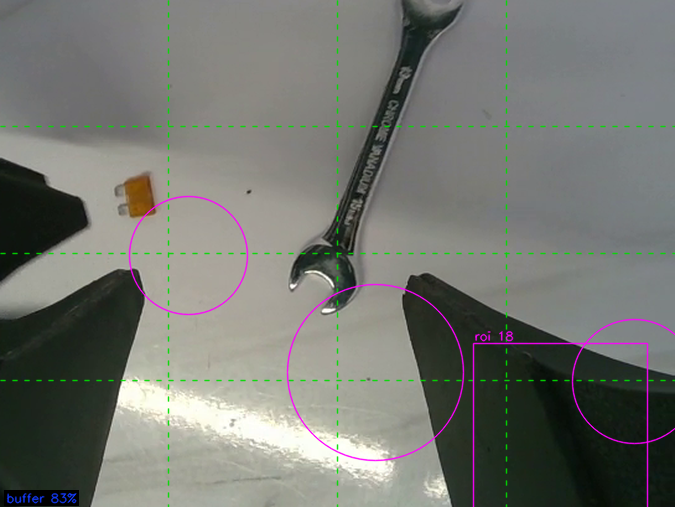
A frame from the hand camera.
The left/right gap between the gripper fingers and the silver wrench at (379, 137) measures 0.049 m right.
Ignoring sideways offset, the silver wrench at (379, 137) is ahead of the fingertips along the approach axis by 0.087 m.
